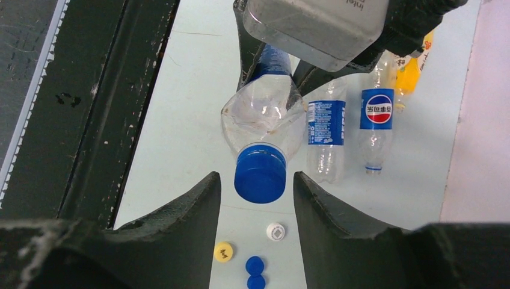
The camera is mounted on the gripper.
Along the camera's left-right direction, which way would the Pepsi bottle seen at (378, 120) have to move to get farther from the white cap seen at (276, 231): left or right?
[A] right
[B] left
A
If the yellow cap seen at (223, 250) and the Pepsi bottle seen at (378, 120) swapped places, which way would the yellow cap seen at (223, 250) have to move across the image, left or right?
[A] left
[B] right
B
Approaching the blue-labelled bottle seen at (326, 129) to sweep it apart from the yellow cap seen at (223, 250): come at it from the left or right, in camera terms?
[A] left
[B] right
A
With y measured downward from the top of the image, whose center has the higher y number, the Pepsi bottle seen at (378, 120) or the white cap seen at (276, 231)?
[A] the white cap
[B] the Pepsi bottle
A
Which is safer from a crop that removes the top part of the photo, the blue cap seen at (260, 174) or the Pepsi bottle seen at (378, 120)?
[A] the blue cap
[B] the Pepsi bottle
A
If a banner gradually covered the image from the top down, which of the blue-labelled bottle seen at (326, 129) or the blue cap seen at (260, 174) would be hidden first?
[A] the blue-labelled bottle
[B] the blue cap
A
